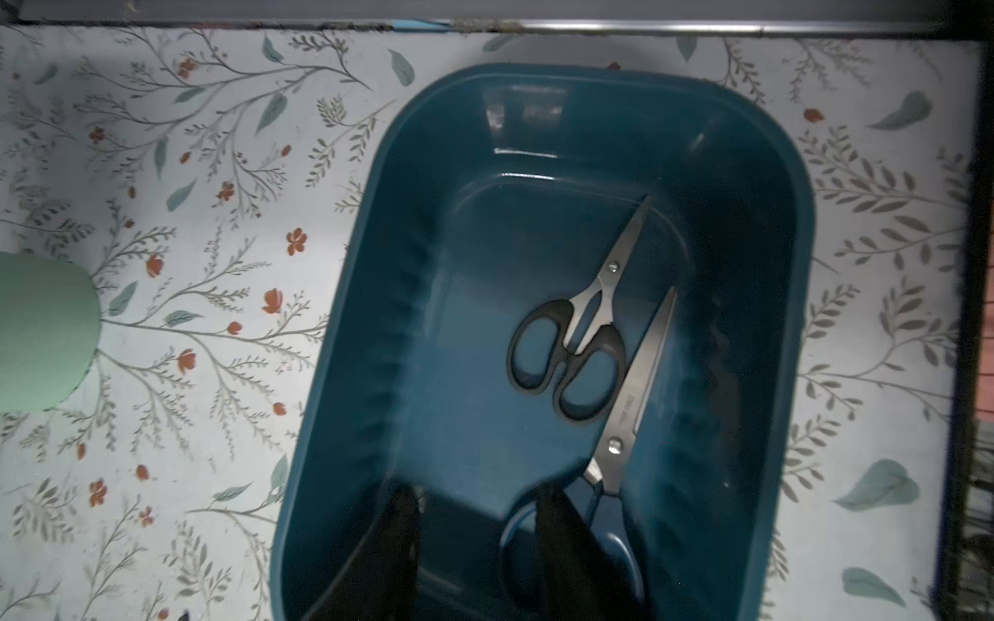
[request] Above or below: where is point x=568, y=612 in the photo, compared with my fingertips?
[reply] Below.
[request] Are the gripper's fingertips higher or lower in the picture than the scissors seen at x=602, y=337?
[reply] Lower.
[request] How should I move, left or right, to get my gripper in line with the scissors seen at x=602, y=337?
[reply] Right.
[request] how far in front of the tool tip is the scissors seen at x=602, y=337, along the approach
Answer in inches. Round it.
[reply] 4 inches.
